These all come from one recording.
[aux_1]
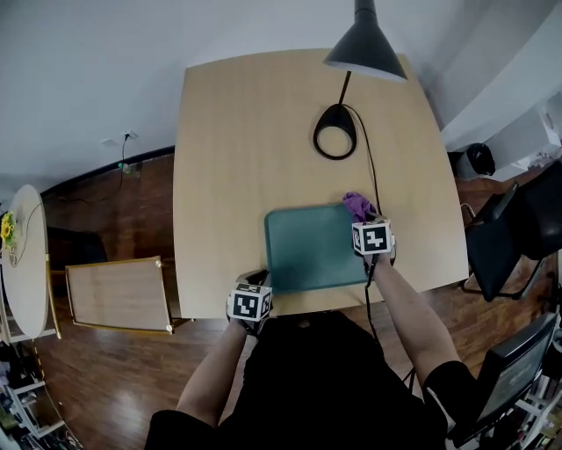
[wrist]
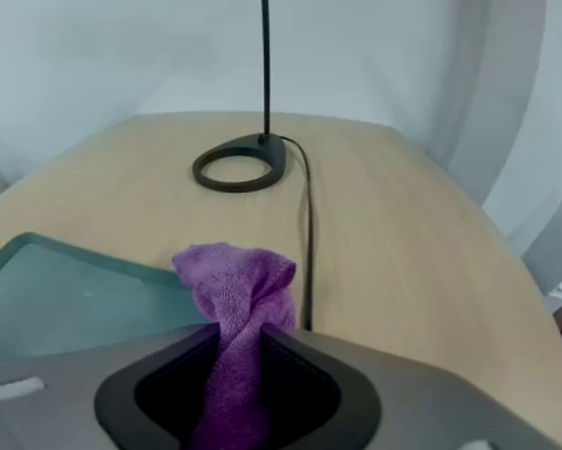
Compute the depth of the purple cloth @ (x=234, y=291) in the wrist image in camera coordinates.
0.100 m.
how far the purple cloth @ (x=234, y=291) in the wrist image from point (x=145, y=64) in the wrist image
0.834 m.
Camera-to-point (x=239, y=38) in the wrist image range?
0.477 m.
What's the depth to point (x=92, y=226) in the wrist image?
0.182 m.
